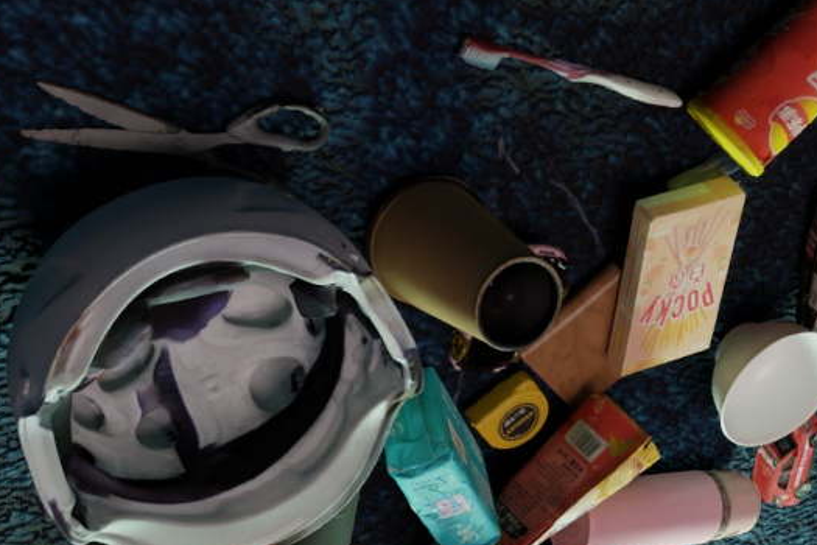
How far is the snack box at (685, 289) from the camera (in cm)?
106.9
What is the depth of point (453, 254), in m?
0.867
